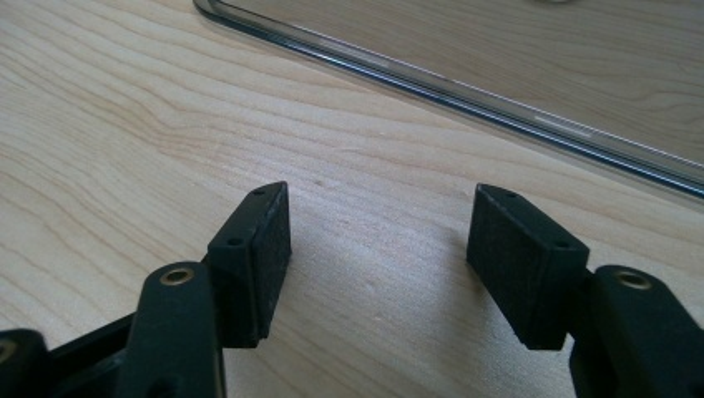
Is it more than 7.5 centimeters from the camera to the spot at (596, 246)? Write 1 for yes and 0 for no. 1
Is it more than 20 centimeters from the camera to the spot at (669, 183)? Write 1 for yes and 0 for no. 0
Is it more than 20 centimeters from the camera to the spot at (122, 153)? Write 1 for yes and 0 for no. 0
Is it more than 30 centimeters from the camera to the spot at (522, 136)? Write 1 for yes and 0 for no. 0
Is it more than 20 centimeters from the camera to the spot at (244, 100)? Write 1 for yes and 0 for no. 0
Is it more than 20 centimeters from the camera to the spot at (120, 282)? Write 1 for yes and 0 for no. 0
